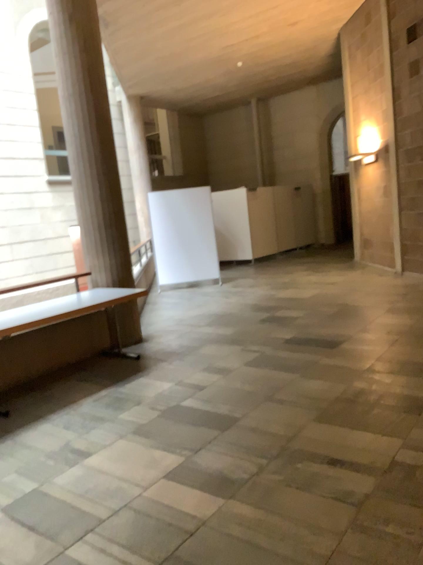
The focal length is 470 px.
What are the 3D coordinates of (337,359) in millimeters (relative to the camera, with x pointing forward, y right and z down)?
(4293, 1130, 714)

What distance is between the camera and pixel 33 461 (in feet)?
9.90

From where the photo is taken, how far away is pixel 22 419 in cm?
371

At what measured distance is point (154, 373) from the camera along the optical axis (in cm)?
444

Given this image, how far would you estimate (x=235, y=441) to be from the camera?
2982mm

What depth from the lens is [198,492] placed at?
2.49 metres

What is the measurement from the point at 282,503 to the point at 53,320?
2568 mm

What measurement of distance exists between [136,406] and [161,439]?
65cm

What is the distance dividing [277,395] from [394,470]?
49.1 inches

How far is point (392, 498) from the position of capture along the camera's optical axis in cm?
226

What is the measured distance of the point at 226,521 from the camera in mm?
2236

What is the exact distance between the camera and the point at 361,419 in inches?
122

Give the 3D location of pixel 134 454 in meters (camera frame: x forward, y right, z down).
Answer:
(2.95, -0.49, 1.08)

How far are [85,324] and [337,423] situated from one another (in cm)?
280

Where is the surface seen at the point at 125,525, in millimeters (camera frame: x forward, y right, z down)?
(2279, -417, 1173)

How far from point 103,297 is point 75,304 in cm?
30

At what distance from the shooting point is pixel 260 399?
3600mm

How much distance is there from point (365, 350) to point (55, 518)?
121 inches
